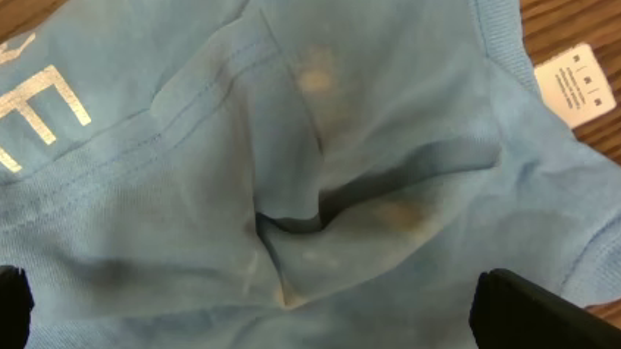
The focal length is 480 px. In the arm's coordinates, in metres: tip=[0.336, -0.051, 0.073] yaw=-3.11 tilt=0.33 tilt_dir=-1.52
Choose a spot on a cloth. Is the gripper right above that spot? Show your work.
Cloth: pixel (253, 156)
Spot straight below the gripper: (252, 206)
Offset right in the image: about 0.001 m
Offset up in the image: about 0.016 m
Image right, in the arm's axes = (cos(yaw), sin(yaw)) = (cos(-3.11), sin(-3.11)) = (-1.000, -0.032)
Image up, in the arm's axes = (-sin(yaw), cos(yaw)) = (0.032, -1.000)
Move = offset right * image right + offset up * image up = 0.001 * (-1.000, -0.032) + 0.016 * (0.032, -1.000) = (0.000, -0.016) m
New position = tip + move = (0.336, -0.051) + (0.000, -0.016) = (0.336, -0.067) m
Distance to move = sqrt(0.000^2 + (-0.016)^2) = 0.016 m
Lined up (within 0.02 m)? 0.016 < 0.02, so yes
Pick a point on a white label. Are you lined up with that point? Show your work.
White label: pixel (570, 75)
Spot straight below the gripper: (252, 206)
Offset right in the image: about 0.114 m
Offset up in the image: about 0.043 m
Image right, in the arm's axes = (cos(yaw), sin(yaw)) = (cos(-3.11), sin(-3.11)) = (-1.000, -0.032)
Image up, in the arm's axes = (-sin(yaw), cos(yaw)) = (0.032, -1.000)
Move = offset right * image right + offset up * image up = 0.114 * (-1.000, -0.032) + 0.043 * (0.032, -1.000) = (-0.113, -0.047) m
New position = tip + move = (0.336, -0.051) + (-0.113, -0.047) = (0.223, -0.098) m
Distance to move = sqrt((-0.113)^2 + (-0.047)^2) = 0.122 m
Lined up (within 0.02 m)? 0.122 >= 0.02, so no
